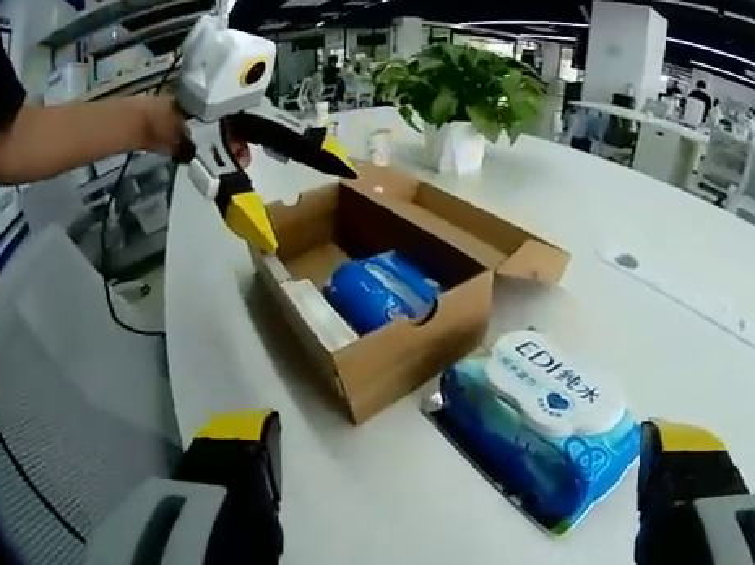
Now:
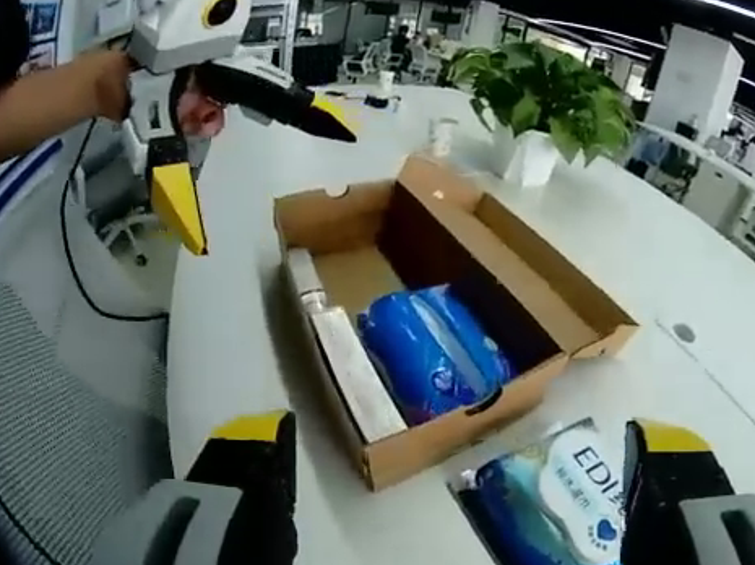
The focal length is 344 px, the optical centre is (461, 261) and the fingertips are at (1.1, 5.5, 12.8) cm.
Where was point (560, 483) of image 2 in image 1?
[506, 368]
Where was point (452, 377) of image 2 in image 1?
[401, 309]
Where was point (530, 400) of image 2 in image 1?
[473, 319]
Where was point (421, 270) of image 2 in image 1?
[372, 250]
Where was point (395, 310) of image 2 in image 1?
[351, 274]
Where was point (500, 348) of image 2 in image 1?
[441, 285]
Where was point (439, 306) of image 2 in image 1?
[387, 265]
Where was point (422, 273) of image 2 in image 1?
[374, 252]
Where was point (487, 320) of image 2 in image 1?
[428, 268]
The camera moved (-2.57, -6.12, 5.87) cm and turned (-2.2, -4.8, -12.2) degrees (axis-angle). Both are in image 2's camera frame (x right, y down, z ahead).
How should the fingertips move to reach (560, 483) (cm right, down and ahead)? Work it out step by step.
Match in image 1: (506, 368)
Lens distortion: too large to triangulate
Depth by eye ≈ 17.1 cm
Right of the camera ≈ 6.1 cm
Down from the camera ≈ 13.5 cm
From the fingertips = (right, down, depth) − fingertips = (6.1, 13.5, 17.1) − (1.1, 5.5, 12.8) = (5.0, 8.0, 4.3) cm
Between the fingers? no
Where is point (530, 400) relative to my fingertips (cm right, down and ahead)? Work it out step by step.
Match in image 1: (473, 319)
Lens distortion: too large to triangulate
Depth by eye ≈ 23.9 cm
Right of the camera ≈ 5.2 cm
Down from the camera ≈ 10.4 cm
From the fingertips = (right, down, depth) − fingertips = (5.2, 10.4, 23.9) − (1.1, 5.5, 12.8) = (4.1, 4.9, 11.1) cm
Between the fingers? no
